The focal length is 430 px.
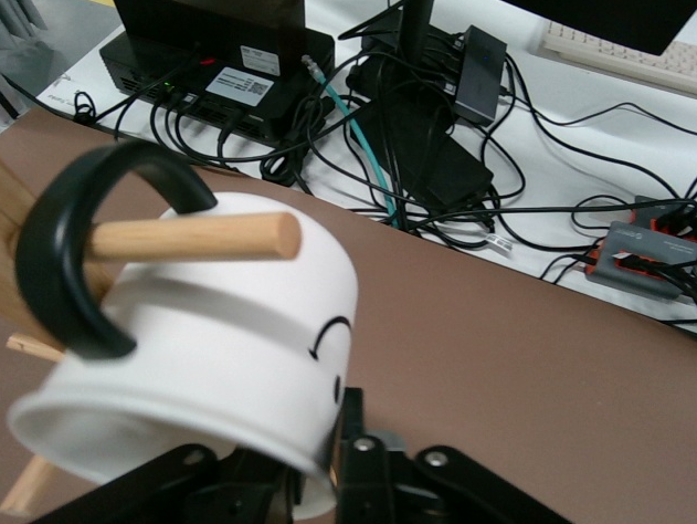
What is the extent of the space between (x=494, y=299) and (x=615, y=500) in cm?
20.4

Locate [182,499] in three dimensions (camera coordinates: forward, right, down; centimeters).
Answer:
(10.5, -4.1, 5.9)

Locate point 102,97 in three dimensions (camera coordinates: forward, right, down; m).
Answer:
(0.597, -0.343, -0.228)

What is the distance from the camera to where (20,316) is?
0.408 ft

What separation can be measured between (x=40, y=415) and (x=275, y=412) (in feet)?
0.248

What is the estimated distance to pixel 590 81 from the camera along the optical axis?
660 millimetres

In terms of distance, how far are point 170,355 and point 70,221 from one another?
3.9cm

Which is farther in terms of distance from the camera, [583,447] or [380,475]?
[583,447]

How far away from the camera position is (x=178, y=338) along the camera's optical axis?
0.111m

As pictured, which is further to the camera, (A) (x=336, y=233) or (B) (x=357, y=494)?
(A) (x=336, y=233)

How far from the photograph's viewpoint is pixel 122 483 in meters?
0.103

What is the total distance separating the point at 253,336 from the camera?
0.119m

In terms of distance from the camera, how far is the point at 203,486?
0.109m

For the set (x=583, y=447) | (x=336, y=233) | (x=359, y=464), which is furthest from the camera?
(x=336, y=233)

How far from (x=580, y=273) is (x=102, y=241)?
0.505m

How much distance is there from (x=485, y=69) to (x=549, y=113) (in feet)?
0.385

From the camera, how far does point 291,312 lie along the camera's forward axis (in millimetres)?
130

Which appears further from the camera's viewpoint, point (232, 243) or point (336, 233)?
point (336, 233)

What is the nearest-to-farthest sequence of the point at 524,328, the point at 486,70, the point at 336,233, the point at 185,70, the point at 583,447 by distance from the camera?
the point at 583,447 < the point at 524,328 < the point at 336,233 < the point at 185,70 < the point at 486,70

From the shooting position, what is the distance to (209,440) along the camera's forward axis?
161 mm

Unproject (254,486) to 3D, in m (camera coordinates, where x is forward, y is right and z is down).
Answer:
(0.096, -0.021, 0.051)

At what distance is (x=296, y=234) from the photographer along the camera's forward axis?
93mm

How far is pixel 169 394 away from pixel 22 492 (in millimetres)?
91
